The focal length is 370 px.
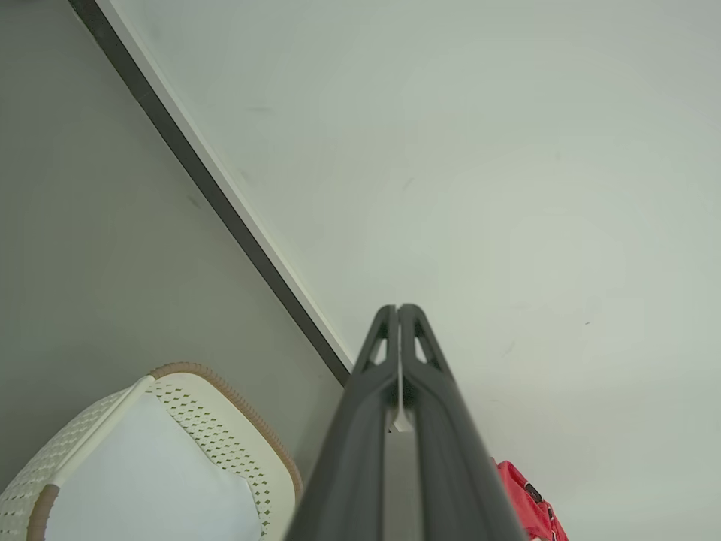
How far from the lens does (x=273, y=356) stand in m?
0.78

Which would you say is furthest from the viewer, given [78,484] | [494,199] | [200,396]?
[494,199]

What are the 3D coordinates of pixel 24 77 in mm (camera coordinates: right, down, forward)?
(-453, -260, 516)

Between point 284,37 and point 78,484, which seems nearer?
point 78,484

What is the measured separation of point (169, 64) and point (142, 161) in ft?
0.54

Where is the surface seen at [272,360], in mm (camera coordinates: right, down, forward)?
(-183, 186, 771)

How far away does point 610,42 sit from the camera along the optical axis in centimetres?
49.0

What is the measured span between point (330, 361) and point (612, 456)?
804 mm

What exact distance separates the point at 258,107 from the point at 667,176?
0.68 meters

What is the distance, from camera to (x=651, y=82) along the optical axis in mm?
502

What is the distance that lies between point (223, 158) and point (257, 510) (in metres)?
0.59

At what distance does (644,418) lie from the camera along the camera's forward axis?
2.709 ft

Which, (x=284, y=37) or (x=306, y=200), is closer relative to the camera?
(x=284, y=37)

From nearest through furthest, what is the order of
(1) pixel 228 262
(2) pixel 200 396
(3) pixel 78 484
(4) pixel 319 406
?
(3) pixel 78 484 < (2) pixel 200 396 < (1) pixel 228 262 < (4) pixel 319 406

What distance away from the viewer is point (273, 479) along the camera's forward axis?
0.52 metres

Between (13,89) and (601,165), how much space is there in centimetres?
85.0

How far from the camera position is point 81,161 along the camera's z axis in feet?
1.82

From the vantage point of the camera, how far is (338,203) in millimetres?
699

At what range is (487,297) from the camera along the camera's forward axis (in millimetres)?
742

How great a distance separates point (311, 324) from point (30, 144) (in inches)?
22.08

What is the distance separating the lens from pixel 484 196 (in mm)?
637

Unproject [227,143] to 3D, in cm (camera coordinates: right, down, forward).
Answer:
(-23.6, -22.7, 68.3)

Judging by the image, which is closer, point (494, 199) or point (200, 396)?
point (200, 396)
